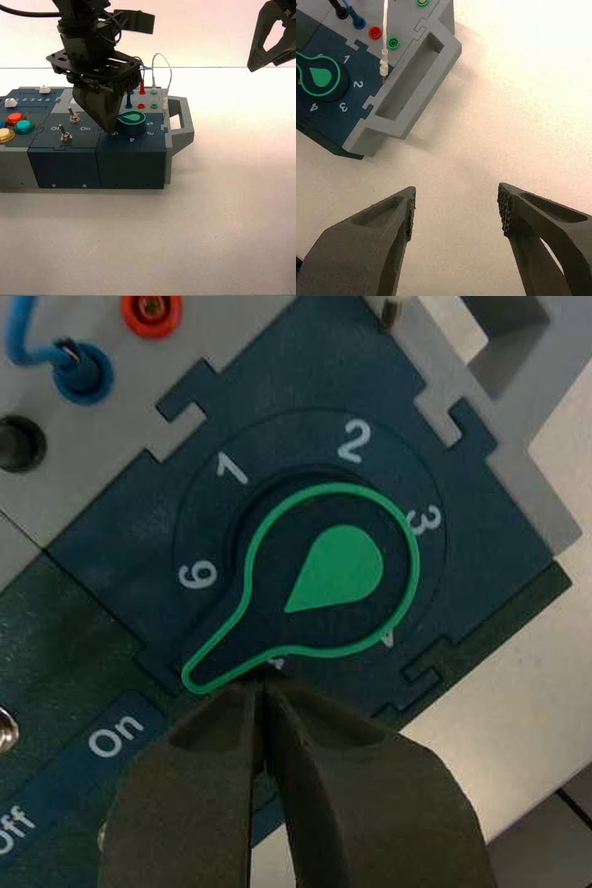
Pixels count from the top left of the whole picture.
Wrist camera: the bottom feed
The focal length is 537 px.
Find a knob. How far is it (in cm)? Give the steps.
Position in the image: (332, 574)
Edge pixels: (244, 573), (384, 636)
Span in pixels = √((384 - 244)² + (636 - 573)²) = 154 px
Actual span ≈ 3.8 cm
Depth = focal length · actual span / span in pixels = 537 · 3.8 / 154 = 13.3 cm
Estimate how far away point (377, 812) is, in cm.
7.1
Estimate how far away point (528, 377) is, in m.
0.14
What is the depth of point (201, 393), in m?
0.13
